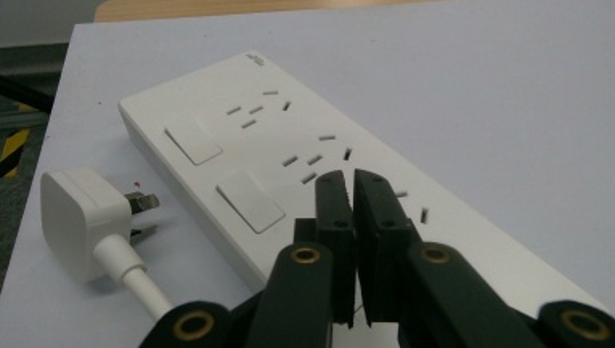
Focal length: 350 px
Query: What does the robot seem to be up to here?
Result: Possibly handling a plug or power strip
Query: Find out if the strip at 294,165 is farther than 6.2 centimetres from the camera
Answer yes or no.
Result: Yes
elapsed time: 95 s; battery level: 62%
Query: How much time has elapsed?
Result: 95 s
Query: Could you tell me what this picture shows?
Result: A black two-fingered gripper is held over a white power strip with switches, with a white plug and its cord lying beside it on a pale tabletop.
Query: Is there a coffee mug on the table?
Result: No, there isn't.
